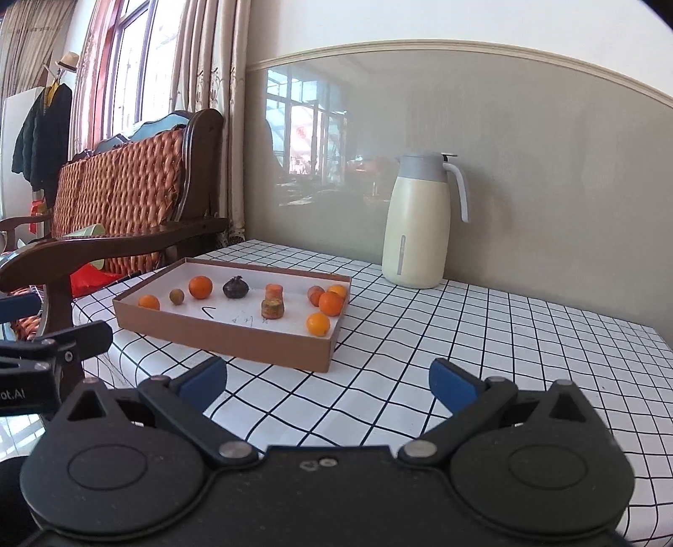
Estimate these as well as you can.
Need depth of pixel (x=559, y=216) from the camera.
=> 0.538 m
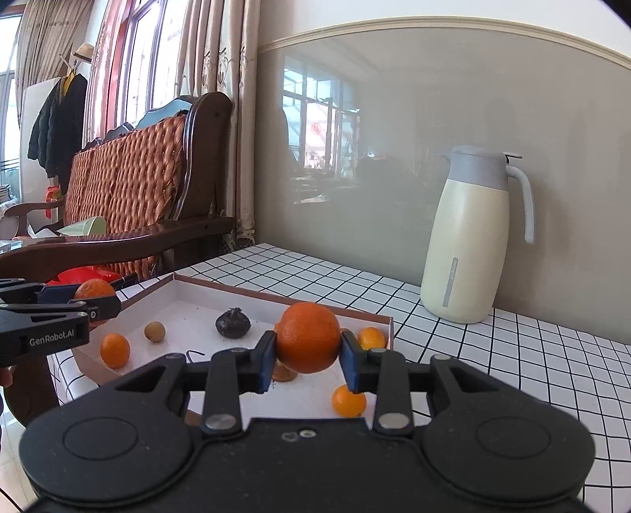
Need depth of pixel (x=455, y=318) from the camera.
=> 0.417 m
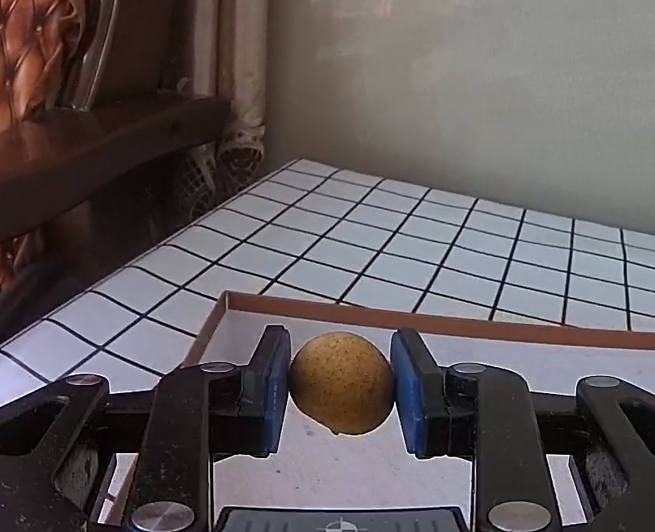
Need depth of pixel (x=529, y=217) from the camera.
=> 0.537 m
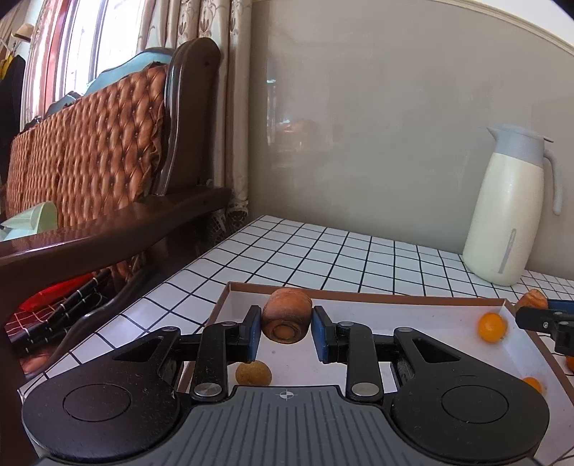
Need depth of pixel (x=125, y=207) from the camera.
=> 0.404 m
